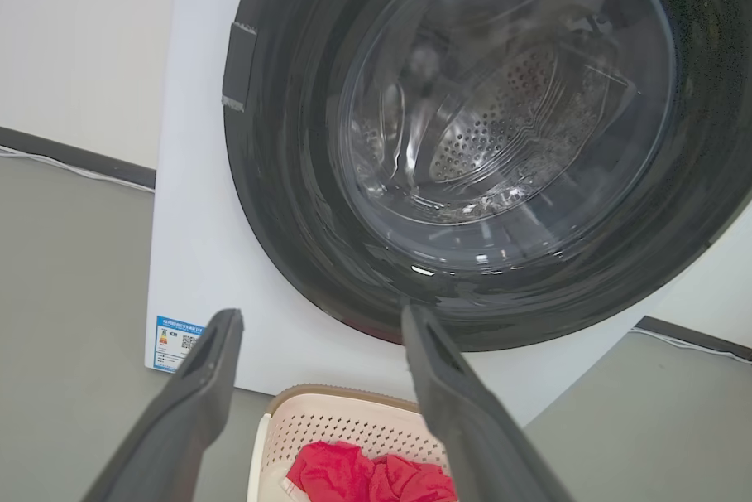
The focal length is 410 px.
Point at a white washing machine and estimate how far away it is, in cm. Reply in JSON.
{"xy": [474, 144], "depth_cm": 44.7}
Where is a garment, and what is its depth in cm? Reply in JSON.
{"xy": [382, 500], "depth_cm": 54.0}
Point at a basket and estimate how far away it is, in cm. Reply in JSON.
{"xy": [316, 413], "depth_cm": 56.3}
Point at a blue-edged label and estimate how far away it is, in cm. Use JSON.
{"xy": [176, 332], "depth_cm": 56.5}
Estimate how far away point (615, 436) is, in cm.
87.8
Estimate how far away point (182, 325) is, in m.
0.558
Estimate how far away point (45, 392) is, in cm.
59.1
